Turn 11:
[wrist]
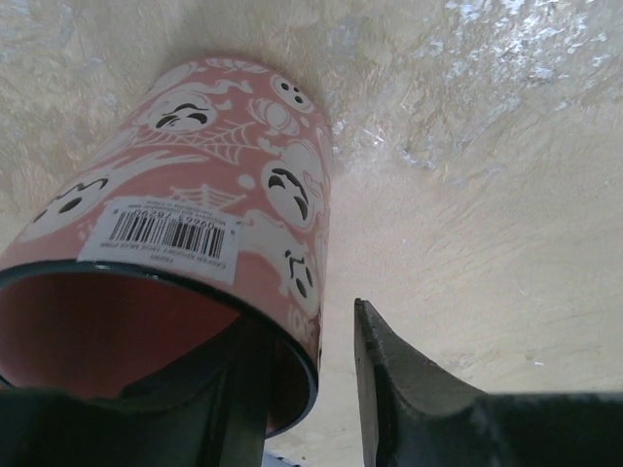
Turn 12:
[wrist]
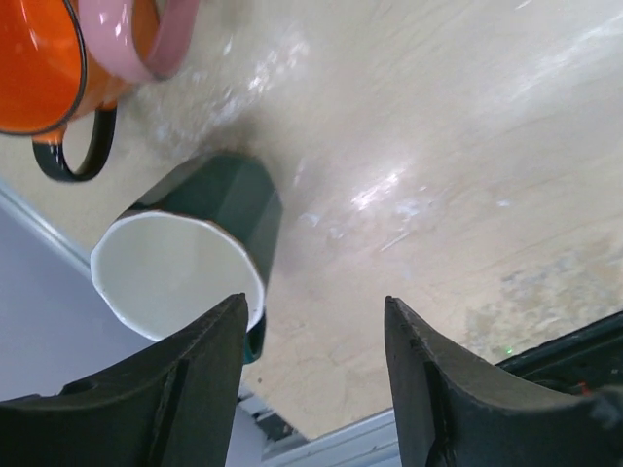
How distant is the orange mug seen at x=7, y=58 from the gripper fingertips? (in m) That's about 0.194 metres.
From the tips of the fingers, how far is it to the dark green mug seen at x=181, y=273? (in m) Around 0.093 metres to the dark green mug seen at x=181, y=273.
